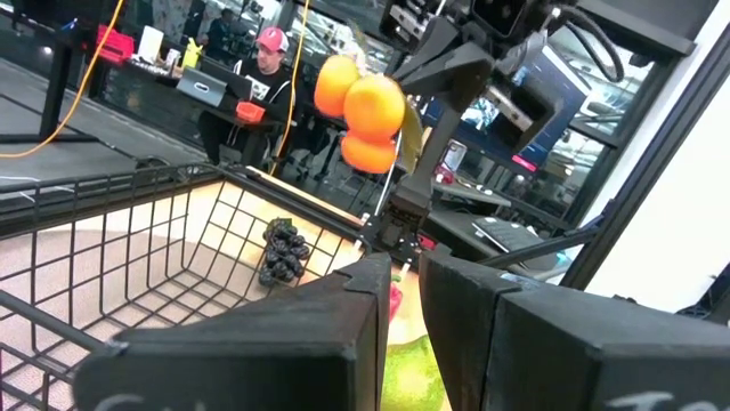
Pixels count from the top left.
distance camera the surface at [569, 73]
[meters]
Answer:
approximately 0.962 metres
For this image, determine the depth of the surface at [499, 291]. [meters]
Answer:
approximately 0.062 metres
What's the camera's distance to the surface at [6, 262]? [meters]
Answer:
approximately 0.336 metres
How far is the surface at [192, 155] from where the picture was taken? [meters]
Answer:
approximately 2.594 metres
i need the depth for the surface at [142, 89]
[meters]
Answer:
approximately 2.738 metres
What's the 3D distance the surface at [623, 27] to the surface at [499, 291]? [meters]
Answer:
approximately 2.726 metres
